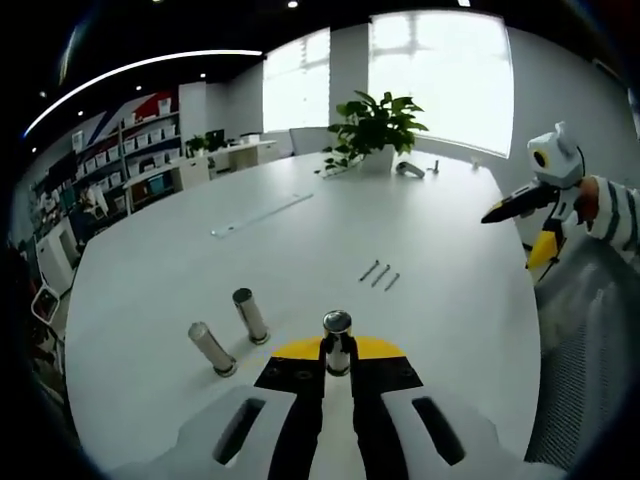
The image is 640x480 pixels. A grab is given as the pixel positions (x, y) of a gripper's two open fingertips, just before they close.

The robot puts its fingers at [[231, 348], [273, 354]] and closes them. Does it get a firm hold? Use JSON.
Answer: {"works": false, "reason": "misses"}

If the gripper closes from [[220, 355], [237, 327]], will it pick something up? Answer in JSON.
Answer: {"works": false, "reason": "misses"}

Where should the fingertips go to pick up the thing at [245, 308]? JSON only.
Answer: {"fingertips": [[233, 313], [269, 318]]}

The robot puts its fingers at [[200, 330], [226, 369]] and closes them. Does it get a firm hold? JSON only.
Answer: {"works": true}

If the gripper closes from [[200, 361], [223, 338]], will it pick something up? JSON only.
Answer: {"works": true}

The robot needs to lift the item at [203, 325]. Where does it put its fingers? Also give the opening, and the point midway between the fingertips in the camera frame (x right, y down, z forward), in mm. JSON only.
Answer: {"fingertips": [[193, 358], [229, 339]], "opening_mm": 43, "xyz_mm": [-112, 95, 152]}

